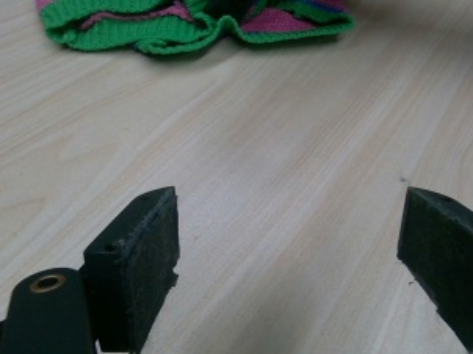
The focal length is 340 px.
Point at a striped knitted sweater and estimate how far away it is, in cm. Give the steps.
Position in the image: (163, 27)
Edges: (44, 27), (350, 27)
Span in the image = 350 - 44 = 306 px
Real span ≈ 19.5 cm
Depth = focal length · real span / span in the image = 340 · 19.5 / 306 = 21.7 cm
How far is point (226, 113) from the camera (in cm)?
19.1
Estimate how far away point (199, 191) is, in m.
0.162
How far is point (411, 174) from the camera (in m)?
0.180
